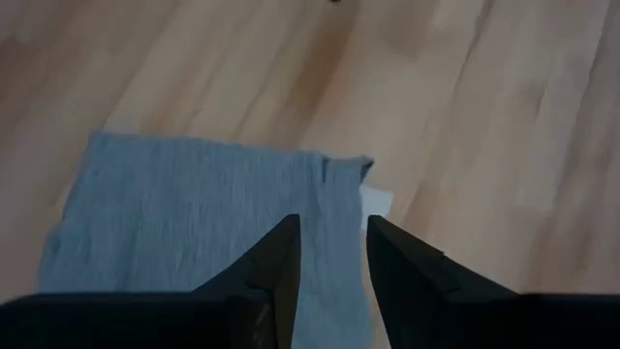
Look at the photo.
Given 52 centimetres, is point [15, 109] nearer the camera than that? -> Yep
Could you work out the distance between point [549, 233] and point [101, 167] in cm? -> 37.6 centimetres
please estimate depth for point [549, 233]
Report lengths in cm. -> 29.1 centimetres
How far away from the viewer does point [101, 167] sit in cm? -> 20.2 centimetres
